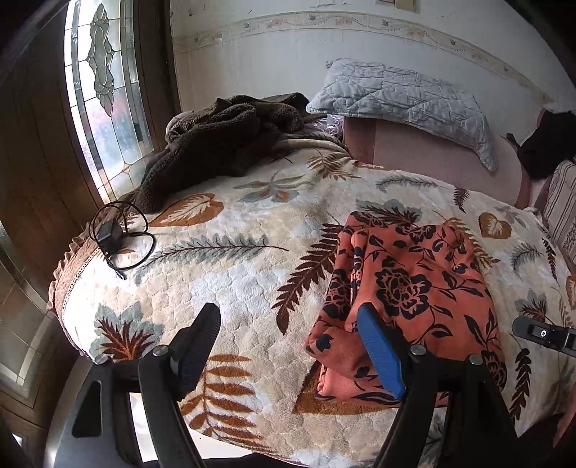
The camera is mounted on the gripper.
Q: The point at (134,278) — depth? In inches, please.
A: 11.1 inches.
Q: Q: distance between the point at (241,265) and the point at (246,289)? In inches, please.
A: 1.8 inches.
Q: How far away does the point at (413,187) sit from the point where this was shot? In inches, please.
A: 19.3 inches.
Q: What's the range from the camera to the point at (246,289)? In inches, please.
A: 10.7 inches.
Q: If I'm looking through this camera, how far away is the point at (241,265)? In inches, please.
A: 12.0 inches.
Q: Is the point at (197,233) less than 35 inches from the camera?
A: Yes.
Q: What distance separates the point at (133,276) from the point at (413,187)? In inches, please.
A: 25.2 inches.
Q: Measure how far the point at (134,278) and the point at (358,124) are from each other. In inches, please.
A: 27.7 inches.
